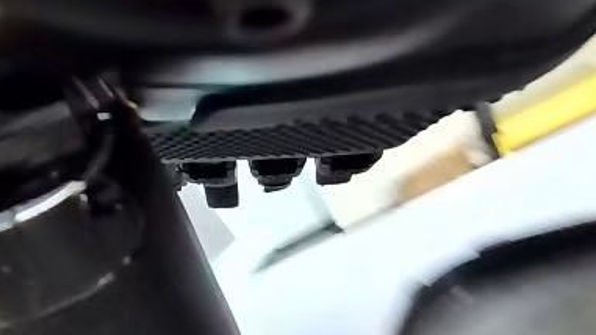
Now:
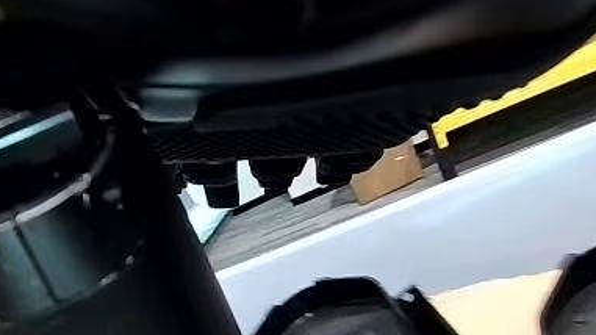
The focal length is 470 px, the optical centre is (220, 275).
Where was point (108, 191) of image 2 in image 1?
on the gripper
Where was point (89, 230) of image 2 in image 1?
on the gripper
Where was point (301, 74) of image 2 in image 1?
on the gripper
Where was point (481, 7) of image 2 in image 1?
on the gripper
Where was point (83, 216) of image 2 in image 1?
on the gripper
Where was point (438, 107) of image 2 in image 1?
on the gripper
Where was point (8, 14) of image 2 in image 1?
on the gripper
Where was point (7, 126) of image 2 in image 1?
moved
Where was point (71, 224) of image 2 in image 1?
on the gripper
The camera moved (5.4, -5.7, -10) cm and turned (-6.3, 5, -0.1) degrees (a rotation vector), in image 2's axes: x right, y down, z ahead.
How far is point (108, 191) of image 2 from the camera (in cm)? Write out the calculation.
In image 1: it moves with the camera, so can't triangulate
Estimated depth ~ 5.8 cm
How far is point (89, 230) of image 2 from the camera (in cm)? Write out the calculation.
In image 1: it moves with the camera, so can't triangulate
Estimated depth ~ 5.7 cm
